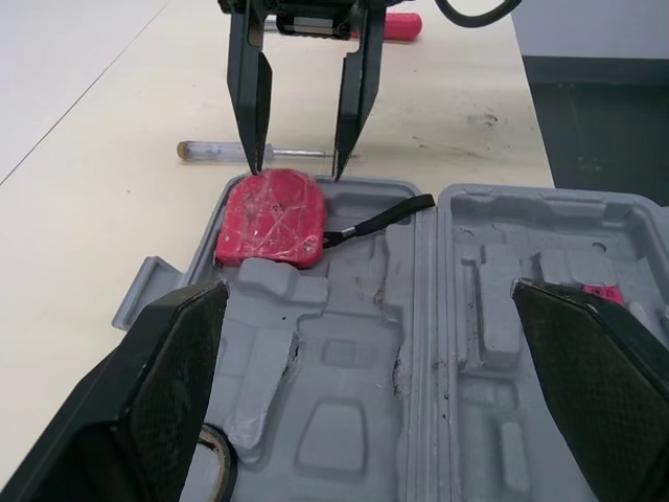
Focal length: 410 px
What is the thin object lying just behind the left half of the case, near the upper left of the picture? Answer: It's a screwdriver with a clear handle and a metal shaft.
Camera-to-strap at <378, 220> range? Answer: 0.231 metres
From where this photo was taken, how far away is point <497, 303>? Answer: 0.190 metres
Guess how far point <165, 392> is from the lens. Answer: 0.065 metres
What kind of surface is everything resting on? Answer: A pale cream tabletop.
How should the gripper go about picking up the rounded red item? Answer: Close the jaws gently on its opposite sides and lift it straight up, keeping its attached cord from snagging.
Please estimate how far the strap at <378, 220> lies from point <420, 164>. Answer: 0.071 metres
